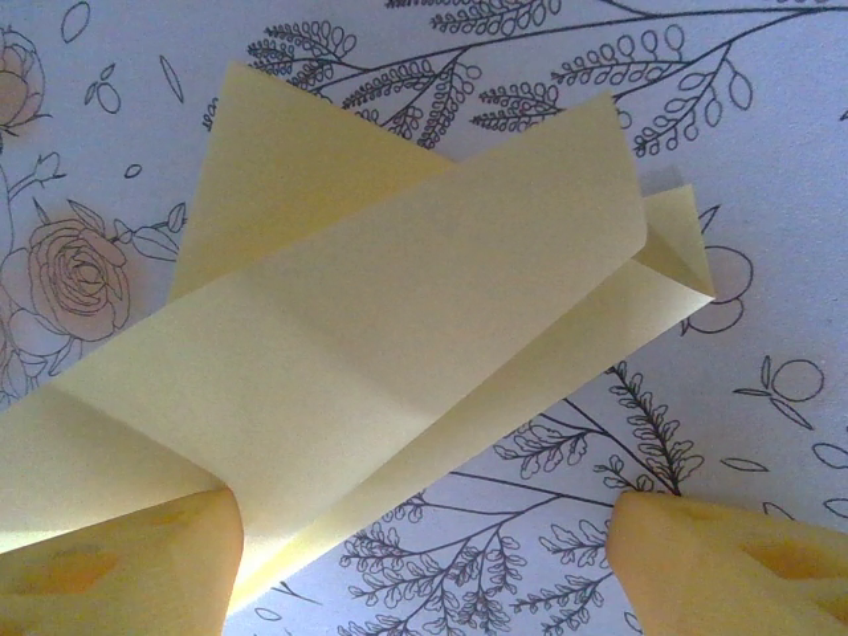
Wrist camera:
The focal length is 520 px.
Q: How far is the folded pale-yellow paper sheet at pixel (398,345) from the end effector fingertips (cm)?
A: About 3.4 centimetres from the folded pale-yellow paper sheet at pixel (398,345).
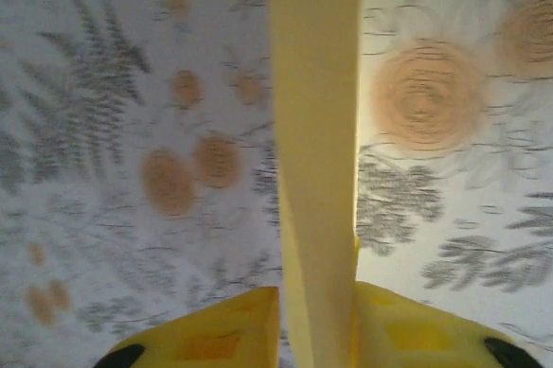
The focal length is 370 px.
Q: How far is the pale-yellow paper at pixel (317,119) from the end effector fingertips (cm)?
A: About 7.0 centimetres from the pale-yellow paper at pixel (317,119).
